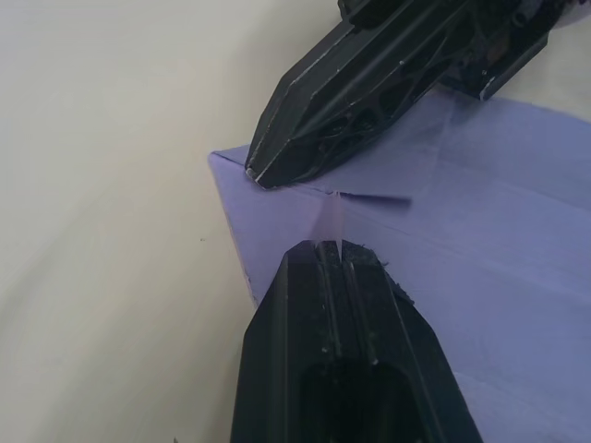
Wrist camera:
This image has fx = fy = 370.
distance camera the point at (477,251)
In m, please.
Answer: Looks like 0.101 m.
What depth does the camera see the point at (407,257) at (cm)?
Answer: 10.0 cm, roughly.
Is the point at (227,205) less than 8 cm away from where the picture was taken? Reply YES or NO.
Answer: NO.
